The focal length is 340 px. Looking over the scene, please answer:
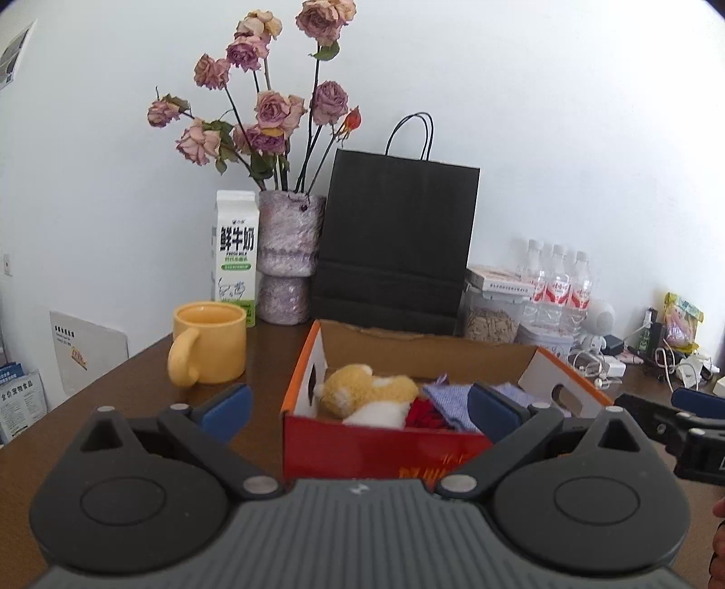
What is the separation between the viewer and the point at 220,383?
37.9 centimetres

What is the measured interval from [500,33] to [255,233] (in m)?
0.70

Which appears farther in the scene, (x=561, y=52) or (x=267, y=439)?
(x=561, y=52)

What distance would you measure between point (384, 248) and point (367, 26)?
52.1cm

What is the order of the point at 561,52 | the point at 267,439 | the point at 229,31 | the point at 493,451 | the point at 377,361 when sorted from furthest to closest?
1. the point at 229,31
2. the point at 561,52
3. the point at 377,361
4. the point at 267,439
5. the point at 493,451

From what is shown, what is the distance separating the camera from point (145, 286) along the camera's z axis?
743 millimetres

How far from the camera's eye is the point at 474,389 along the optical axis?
0.410 ft

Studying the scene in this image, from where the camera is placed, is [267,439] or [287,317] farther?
[287,317]

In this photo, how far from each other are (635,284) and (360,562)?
36.05 inches

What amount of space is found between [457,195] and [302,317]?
0.35 metres

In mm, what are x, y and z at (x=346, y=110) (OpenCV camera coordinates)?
(-21, -291, 455)

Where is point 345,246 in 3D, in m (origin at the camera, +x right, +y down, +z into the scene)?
(-0.026, -0.096, 0.574)

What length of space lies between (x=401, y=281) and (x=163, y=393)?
40.9cm

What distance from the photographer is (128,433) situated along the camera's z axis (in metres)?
0.07

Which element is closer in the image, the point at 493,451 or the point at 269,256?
the point at 493,451

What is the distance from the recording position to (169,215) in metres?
0.70

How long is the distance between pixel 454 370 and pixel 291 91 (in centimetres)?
62.9

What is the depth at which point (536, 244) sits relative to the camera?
616 mm

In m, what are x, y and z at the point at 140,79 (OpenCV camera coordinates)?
(-0.595, -0.604, 0.619)

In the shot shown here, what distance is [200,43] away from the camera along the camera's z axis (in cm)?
59.3

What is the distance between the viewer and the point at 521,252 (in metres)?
0.65

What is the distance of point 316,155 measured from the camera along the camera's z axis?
24.71 inches

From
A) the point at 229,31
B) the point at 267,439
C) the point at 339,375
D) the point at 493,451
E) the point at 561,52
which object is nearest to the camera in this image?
the point at 493,451
